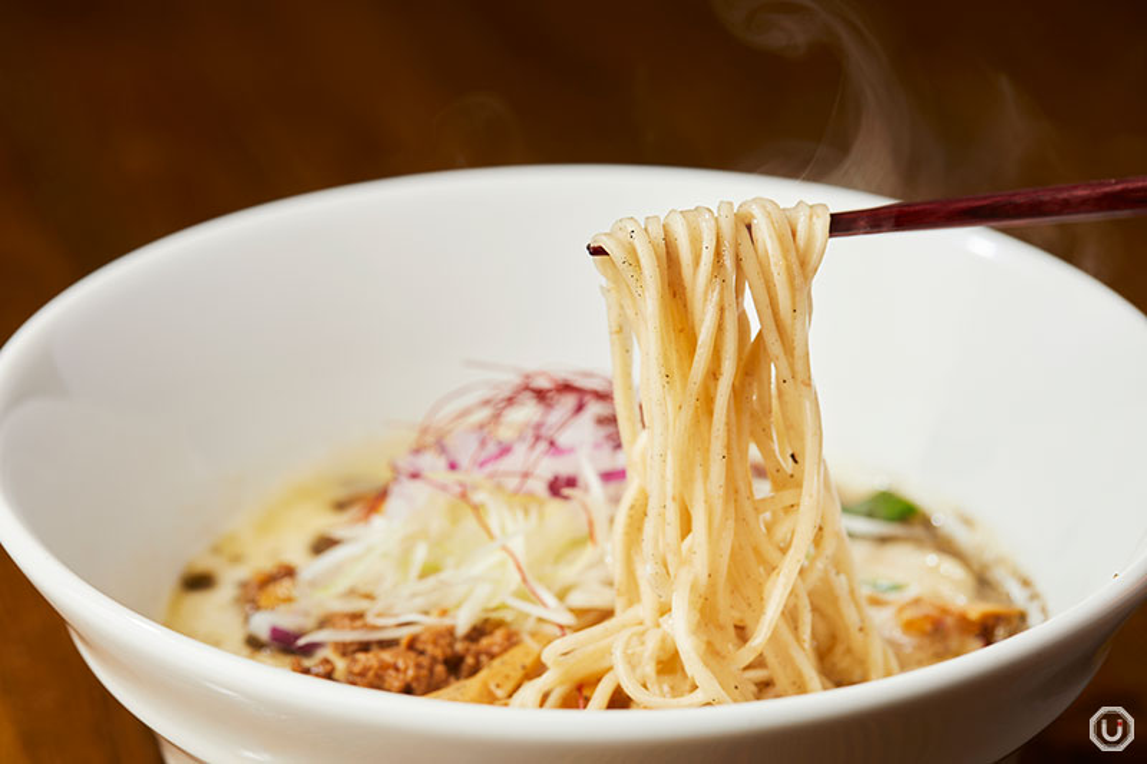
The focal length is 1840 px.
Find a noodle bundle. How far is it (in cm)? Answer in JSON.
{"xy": [707, 483], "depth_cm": 36.8}
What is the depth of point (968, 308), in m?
0.461
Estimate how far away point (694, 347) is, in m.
0.370
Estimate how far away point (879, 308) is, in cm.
48.0
